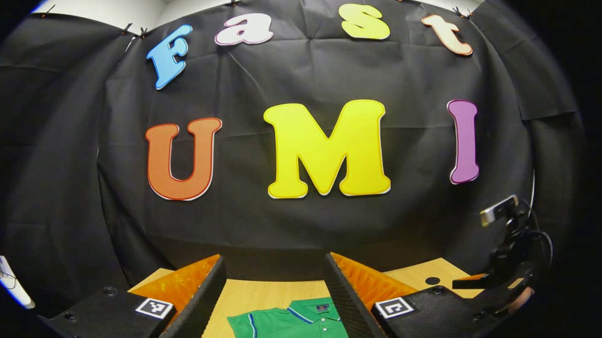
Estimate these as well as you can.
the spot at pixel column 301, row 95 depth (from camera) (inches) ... 20.1
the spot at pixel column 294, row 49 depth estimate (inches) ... 20.4
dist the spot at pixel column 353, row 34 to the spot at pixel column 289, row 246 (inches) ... 32.3
